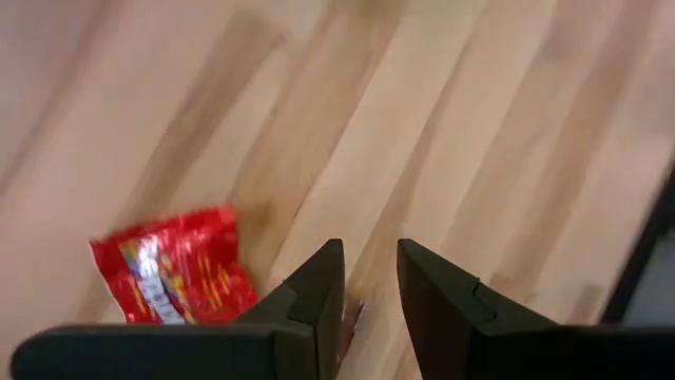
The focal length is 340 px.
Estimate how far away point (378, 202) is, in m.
0.210
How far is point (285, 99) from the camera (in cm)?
19.4
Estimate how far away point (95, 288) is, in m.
0.183
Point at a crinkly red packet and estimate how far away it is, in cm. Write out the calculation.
Position in the image: (167, 264)
Endpoints: (112, 292), (236, 259)
Size in the image = √((236 - 112)² + (292 - 259)²) = 128 px
Physical size ≈ 6.4 cm
Distance = focal length · physical size / size in the image = 340 · 6.4 / 128 = 17.0 cm
